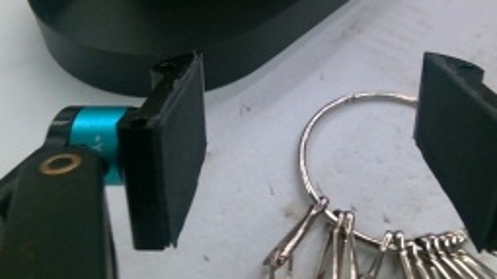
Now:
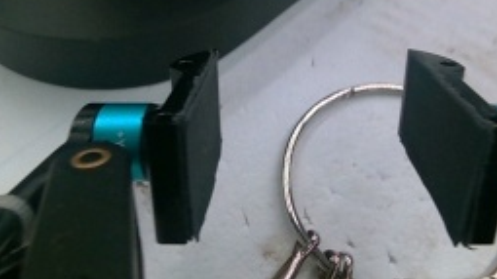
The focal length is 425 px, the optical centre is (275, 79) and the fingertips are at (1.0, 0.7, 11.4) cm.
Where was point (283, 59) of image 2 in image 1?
[298, 75]
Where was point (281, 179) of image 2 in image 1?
[298, 162]
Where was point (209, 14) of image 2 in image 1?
[240, 37]
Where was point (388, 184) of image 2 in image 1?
[383, 166]
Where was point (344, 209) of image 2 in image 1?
[347, 184]
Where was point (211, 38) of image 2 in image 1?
[240, 57]
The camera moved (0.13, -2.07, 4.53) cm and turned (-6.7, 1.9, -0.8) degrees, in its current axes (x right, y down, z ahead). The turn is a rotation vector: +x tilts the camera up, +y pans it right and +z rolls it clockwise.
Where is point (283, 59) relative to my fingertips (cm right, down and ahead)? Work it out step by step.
Same point in image 1: (298, 75)
Lens distortion: small
Without the rotation = (298, 75) rotated by (6.7, -1.9, 0.8) degrees = (284, 25)
Parallax in y = 25 - 59 = -34 px
Pixels from centre = 25 - 79 = -54 px
Depth = (focal length · move down - pixels from centre · move ahead) / parallax = (425 · (-2.07) - (-54) · 4.53) / (-34) = (-879.75 - (-244.62)) / (-34) = -635.13 / (-34) = 18.7 cm
Right of the camera = (x - centre x) · depth / focal length = (283 - 275) · 18.7 / 425 = 0.4 cm
Down from the camera = (y - centre y) · depth / focal length = (59 - 79) · 18.7 / 425 = -0.9 cm
From the fingertips = (right, down, depth) - fingertips = (0.4, -0.9, 18.7) - (1.0, 0.7, 11.4) = (-0.6, -1.6, 7.3) cm
Between the fingers? no
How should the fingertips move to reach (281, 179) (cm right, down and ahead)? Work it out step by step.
Same point in image 1: (298, 162)
Lens distortion: small
Without the rotation = (298, 162) rotated by (6.7, -1.9, 0.8) degrees = (283, 111)
Parallax in y = 111 - 179 = -68 px
Pixels from centre = 111 - 79 = 32 px
Depth = (focal length · move down - pixels from centre · move ahead) / parallax = (425 · (-2.07) - 32 · 4.53) / (-68) = (-879.75 - 144.96) / (-68) = -1024.71 / (-68) = 15.1 cm
Right of the camera = (x - centre x) · depth / focal length = (281 - 275) · 15.1 / 425 = 0.2 cm
Down from the camera = (y - centre y) · depth / focal length = (179 - 79) · 15.1 / 425 = 3.6 cm
From the fingertips = (right, down, depth) - fingertips = (0.2, 3.6, 15.1) - (1.0, 0.7, 11.4) = (-0.8, 2.9, 3.7) cm
Between the fingers? no
